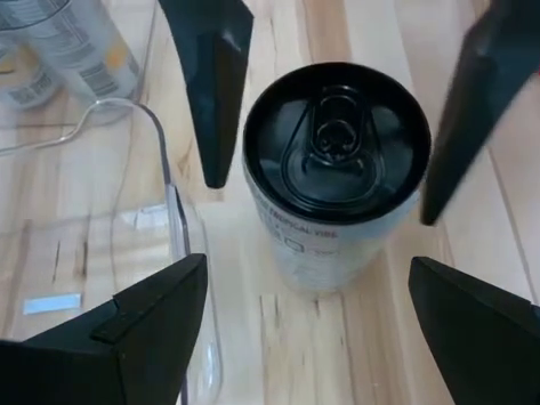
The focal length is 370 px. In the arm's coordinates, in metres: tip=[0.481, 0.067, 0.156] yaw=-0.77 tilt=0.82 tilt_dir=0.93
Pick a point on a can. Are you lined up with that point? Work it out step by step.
Can: at (338, 137)
Spot straight below the gripper: (323, 337)
Offset right in the image ≈ 0.010 m
Offset up in the image ≈ 0.038 m
Image right, in the arm's axes = (cos(yaw), sin(yaw)) = (cos(-0.77), sin(-0.77)) = (0.718, -0.696)
Image up, in the arm's axes = (-sin(yaw), cos(yaw)) = (0.696, 0.718)
Move = offset right × image right + offset up × image up = 0.010 × (0.718, -0.696) + 0.038 × (0.696, 0.718) = (0.034, 0.020) m
Target = tip + move = (0.481, 0.067) + (0.034, 0.020) = (0.515, 0.087) m
Length of the move = √(0.034² + 0.020²) = 0.039 m
Lined up (within 0.02 m)? 0.039 ≥ 0.02, so no
